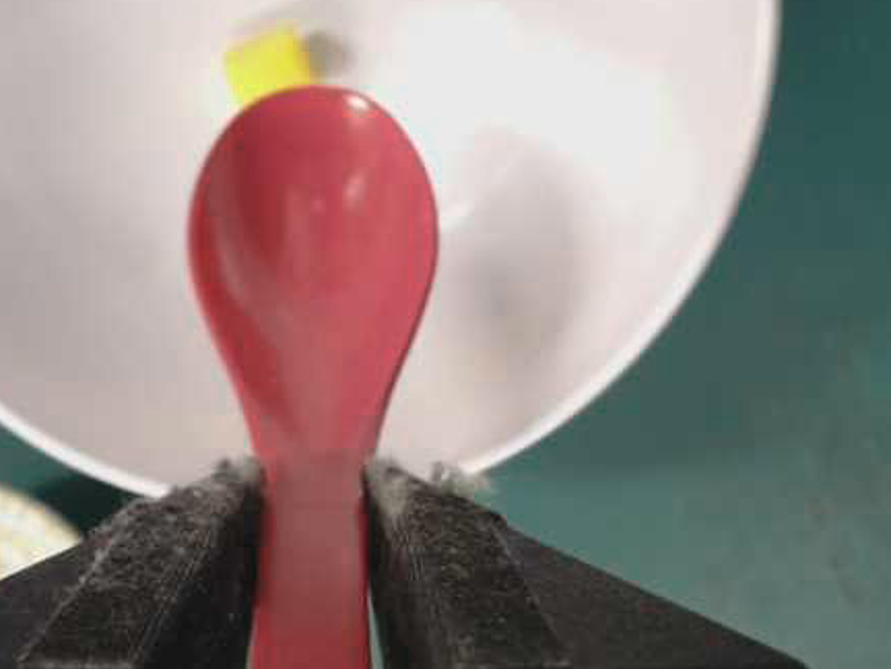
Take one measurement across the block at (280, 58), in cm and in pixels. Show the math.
Physical size ≈ 1.5 cm
Edges: (228, 79), (309, 48)
Size in pixels = √((309 - 228)² + (79 - 48)²) = 87 px
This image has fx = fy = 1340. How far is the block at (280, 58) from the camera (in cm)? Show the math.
Depth = focal length · physical size / size in pixels = 1340 · 1.5 / 87 = 23.1 cm
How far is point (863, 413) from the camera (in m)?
0.268
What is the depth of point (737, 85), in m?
0.199
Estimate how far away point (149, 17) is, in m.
0.246
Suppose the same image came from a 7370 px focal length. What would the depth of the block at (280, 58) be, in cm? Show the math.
Depth = focal length · physical size / size in pixels = 7370 · 1.5 / 87 = 127.1 cm
